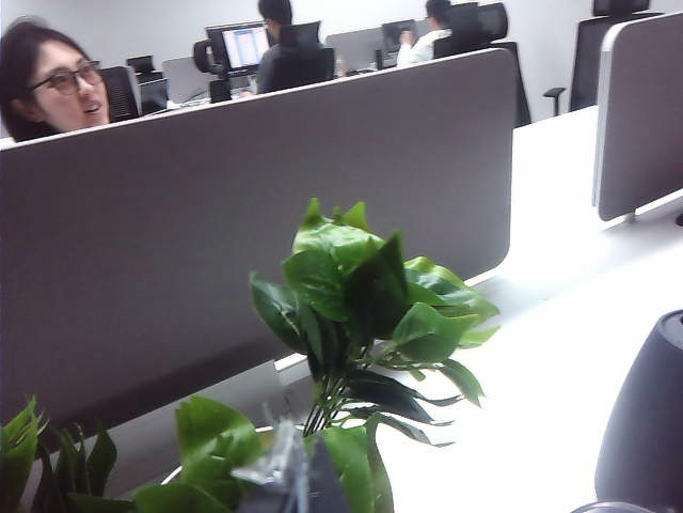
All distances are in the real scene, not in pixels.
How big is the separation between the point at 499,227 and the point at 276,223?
35.3 cm

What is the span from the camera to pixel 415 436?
1.028 ft

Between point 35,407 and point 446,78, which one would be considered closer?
point 35,407

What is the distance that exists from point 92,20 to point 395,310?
183.55 inches

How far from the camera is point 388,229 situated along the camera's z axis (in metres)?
0.621

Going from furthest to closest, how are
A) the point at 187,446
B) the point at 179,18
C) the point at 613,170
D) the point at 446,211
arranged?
the point at 179,18 > the point at 613,170 > the point at 446,211 > the point at 187,446

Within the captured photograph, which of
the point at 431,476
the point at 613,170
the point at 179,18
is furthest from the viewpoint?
the point at 179,18

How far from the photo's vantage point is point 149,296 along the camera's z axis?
0.505 meters

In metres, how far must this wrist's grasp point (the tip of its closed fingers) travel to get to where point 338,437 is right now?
0.122

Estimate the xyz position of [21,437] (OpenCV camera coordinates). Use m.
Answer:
(-0.177, 0.097, 0.261)

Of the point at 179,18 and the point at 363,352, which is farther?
the point at 179,18

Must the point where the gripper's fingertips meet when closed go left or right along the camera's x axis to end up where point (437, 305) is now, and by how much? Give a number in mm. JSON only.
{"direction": "right", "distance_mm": 64}

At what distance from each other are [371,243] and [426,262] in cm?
5.3

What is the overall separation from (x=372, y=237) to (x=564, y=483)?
300mm

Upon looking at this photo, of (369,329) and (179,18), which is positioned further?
(179,18)

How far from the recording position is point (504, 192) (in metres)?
0.704

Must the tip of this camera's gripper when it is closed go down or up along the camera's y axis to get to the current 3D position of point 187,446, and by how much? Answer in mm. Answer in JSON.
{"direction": "down", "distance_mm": 42}

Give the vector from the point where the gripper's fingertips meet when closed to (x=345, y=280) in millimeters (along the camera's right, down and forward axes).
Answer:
(6, -23, 214)

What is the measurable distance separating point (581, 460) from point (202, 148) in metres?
0.469

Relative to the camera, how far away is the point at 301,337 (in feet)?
1.089

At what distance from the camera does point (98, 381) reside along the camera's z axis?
1.678 ft

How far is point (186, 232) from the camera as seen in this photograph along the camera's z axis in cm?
50.0

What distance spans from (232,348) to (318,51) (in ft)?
8.336

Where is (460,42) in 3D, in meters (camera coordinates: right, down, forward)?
(0.506, -0.991, 2.241)

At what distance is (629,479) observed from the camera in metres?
0.367

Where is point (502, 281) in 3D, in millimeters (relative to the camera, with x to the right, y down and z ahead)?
(239, 38, 764)

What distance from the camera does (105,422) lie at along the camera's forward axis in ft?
1.732
